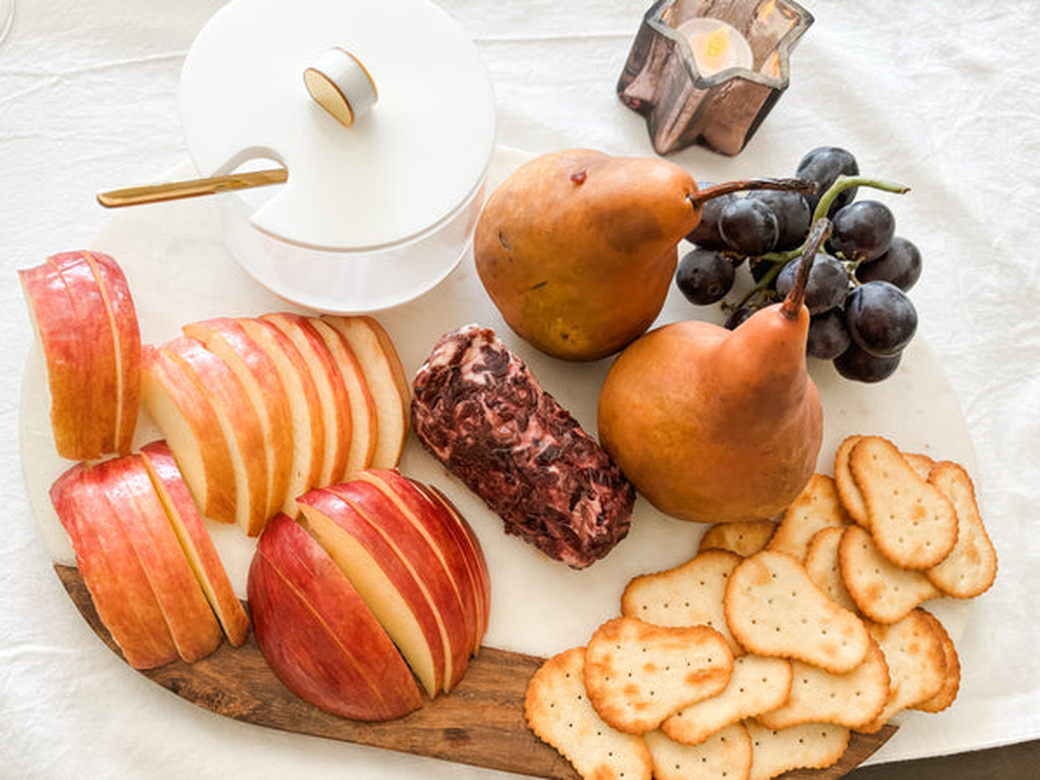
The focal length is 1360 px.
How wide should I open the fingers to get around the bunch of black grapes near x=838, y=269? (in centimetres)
Approximately 9.2 centimetres.
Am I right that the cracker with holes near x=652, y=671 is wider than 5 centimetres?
Nope.
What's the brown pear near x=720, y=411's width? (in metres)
Just about 0.079 metres.
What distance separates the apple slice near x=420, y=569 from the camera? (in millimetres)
The apple slice near x=420, y=569 sits about 502 millimetres away.
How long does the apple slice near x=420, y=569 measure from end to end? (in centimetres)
Looks like 7.8 centimetres.
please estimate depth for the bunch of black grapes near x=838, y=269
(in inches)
Estimated at 19.8 inches.
